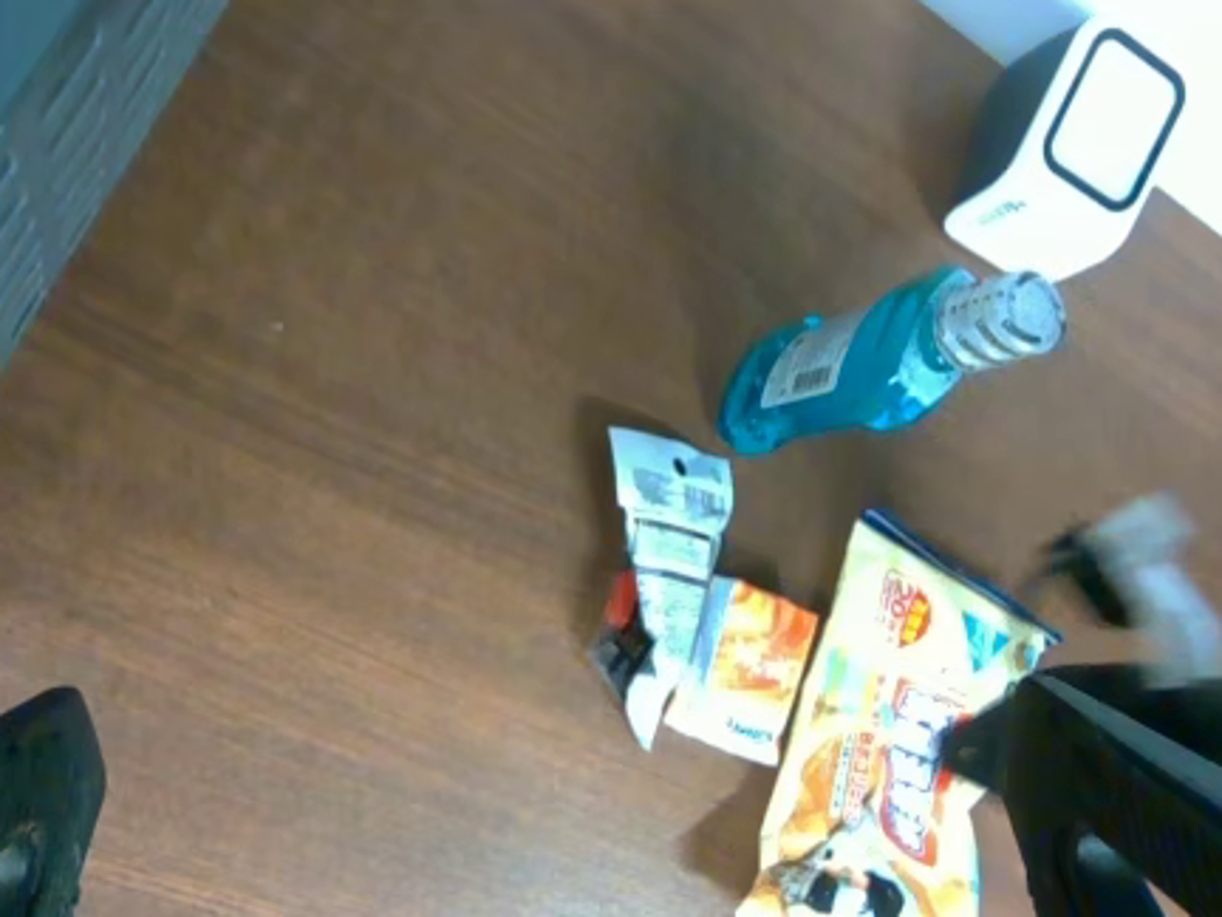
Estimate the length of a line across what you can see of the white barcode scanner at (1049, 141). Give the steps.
Physical size ~ 10.5 cm
Opposite edges: (980, 107), (1147, 191)
Apparent size = sqrt((1147 - 980)**2 + (191 - 107)**2) = 187 px
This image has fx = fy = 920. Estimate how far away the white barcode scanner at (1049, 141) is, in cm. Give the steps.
Depth = focal length * physical size / apparent size = 920 * 10.5 / 187 = 51.7 cm
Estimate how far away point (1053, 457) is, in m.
0.556
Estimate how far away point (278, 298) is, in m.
0.397
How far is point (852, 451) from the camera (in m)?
0.500
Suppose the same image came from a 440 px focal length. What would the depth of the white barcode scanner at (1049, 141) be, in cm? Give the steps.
Depth = focal length * physical size / apparent size = 440 * 10.5 / 187 = 24.7 cm
